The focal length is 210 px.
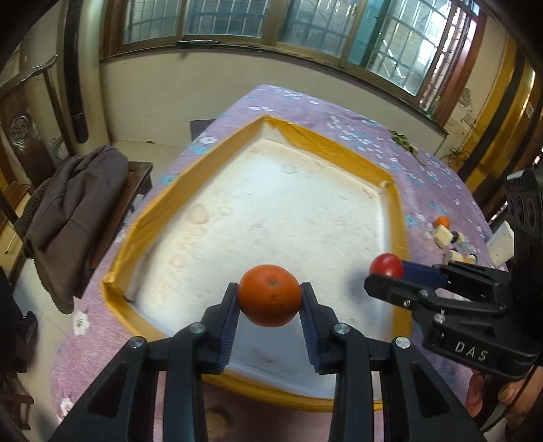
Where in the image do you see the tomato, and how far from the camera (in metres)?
(386, 266), 0.135 metres

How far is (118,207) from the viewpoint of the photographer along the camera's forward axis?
48.9cm

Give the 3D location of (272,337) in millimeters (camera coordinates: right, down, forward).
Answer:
(4, 78, 145)

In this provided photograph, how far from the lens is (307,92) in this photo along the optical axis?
1.055 meters

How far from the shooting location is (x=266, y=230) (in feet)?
0.668

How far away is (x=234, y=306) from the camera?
0.099 m

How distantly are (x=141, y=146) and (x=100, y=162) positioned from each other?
3.921 ft

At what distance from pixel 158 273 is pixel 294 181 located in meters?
0.193

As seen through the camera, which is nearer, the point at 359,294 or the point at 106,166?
the point at 359,294

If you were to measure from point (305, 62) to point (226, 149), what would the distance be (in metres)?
1.163

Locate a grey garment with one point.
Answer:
[71,211]

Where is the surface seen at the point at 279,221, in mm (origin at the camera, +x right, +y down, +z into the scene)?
(12, -13, 215)

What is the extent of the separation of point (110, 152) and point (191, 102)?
89.2 centimetres

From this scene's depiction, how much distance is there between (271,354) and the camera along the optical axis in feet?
0.448

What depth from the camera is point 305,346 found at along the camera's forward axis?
0.476ft

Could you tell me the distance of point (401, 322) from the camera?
0.471 ft

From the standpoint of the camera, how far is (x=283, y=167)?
0.275 metres

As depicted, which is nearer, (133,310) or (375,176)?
(133,310)

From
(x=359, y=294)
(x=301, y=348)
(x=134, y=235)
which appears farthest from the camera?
(x=359, y=294)
